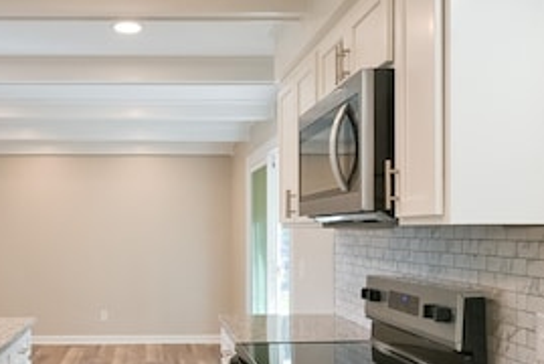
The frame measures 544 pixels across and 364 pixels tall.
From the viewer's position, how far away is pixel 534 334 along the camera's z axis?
1.77 m

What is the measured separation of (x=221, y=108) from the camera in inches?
211

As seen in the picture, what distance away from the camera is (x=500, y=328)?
1.93 m

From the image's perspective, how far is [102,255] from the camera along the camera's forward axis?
294 inches

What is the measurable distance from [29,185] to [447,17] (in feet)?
21.8

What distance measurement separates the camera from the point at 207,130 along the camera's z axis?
6495mm

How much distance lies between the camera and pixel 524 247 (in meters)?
1.84

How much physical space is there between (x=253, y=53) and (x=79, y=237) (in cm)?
435

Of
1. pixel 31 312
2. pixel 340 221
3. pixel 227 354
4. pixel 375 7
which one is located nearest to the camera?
pixel 375 7

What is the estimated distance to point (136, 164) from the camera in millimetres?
7613

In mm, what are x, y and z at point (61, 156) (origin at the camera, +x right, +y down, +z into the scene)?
(-2513, -304, 7499)

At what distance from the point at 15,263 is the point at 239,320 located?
4.90 m

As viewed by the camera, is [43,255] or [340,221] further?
[43,255]

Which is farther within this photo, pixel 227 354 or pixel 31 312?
pixel 31 312

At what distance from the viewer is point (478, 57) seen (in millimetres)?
1643

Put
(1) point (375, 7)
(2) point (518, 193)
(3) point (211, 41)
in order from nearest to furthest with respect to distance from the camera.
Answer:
(2) point (518, 193) → (1) point (375, 7) → (3) point (211, 41)

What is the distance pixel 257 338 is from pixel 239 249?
4506mm

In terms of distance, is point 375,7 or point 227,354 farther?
point 227,354

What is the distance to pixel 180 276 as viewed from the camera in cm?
759

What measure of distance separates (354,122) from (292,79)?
4.15 ft

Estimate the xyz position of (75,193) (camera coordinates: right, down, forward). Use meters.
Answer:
(-2.34, 0.13, 7.47)

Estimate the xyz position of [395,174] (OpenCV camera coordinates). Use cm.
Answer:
(33, -1, 190)

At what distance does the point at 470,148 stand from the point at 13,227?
6.73 m
